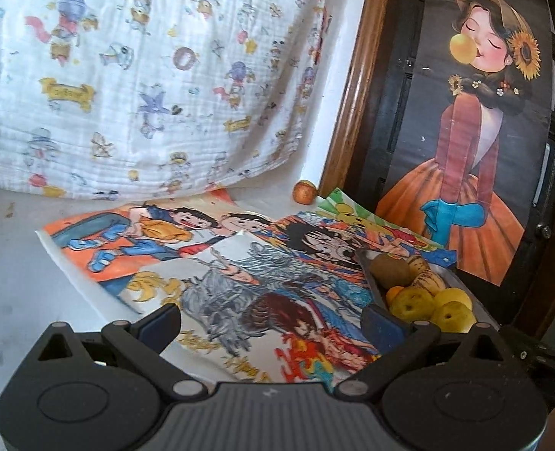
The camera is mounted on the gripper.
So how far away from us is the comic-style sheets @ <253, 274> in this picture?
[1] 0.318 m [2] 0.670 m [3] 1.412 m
[1]
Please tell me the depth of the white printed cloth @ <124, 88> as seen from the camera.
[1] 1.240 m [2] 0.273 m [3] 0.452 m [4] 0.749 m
[2]
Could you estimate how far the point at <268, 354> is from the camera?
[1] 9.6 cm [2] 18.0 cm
[2]
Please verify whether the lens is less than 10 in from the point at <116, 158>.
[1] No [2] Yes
[1]
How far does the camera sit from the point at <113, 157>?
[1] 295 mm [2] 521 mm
[1]
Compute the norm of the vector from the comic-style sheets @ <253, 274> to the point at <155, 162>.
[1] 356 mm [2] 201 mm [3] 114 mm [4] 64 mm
[2]
